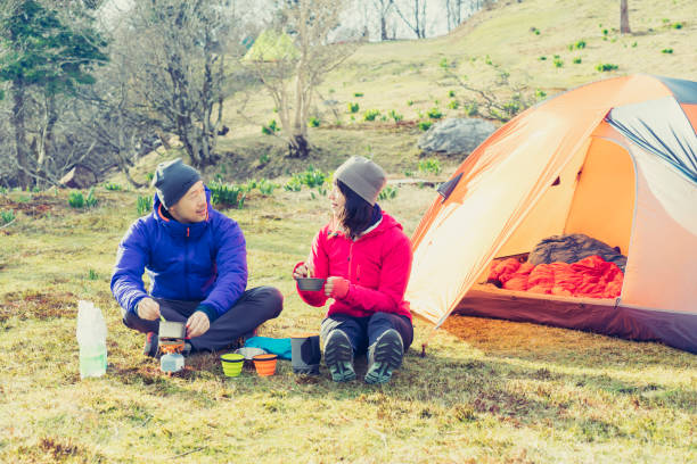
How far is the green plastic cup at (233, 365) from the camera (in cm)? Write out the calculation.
Opposite edges: (220, 361), (244, 361)
Real span: about 12.0 cm
Span in the image = 244 - 220 = 24 px
Focal length: about 640 px
Distance from the camera = focal length * real span / span in the image = 640 * 12.0 / 24 = 320.0 cm
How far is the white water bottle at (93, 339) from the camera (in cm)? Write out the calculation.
Opposite edges: (90, 301), (92, 377)
Real span: about 37.2 cm
Span in the image = sqrt((92 - 90)^2 + (377 - 301)^2) = 76 px
Distance from the camera = focal length * real span / span in the image = 640 * 37.2 / 76 = 313.3 cm
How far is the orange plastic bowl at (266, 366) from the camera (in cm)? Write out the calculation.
Opposite edges: (252, 361), (277, 361)
Real span: about 12.4 cm
Span in the image = 277 - 252 = 25 px
Distance from the camera = focal length * real span / span in the image = 640 * 12.4 / 25 = 317.4 cm
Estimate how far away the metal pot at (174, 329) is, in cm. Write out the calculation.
Opposite edges: (158, 328), (186, 331)
Real span: about 12.8 cm
Span in the image = sqrt((186 - 158)^2 + (331 - 328)^2) = 28 px
Distance from the camera = focal length * real span / span in the image = 640 * 12.8 / 28 = 292.6 cm
